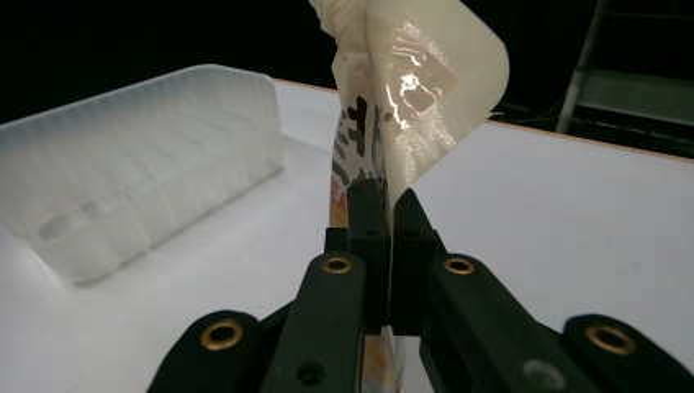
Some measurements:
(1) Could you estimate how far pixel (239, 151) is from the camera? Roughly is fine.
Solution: Somewhere near 32 centimeters.
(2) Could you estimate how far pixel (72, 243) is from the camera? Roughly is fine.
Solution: Somewhere near 24 centimeters.
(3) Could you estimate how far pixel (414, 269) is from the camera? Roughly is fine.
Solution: Somewhere near 8 centimeters.
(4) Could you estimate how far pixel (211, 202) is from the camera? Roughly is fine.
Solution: Somewhere near 32 centimeters.
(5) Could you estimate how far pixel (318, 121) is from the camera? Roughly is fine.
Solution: Somewhere near 47 centimeters.
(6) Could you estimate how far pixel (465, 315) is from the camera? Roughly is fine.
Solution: Somewhere near 6 centimeters.
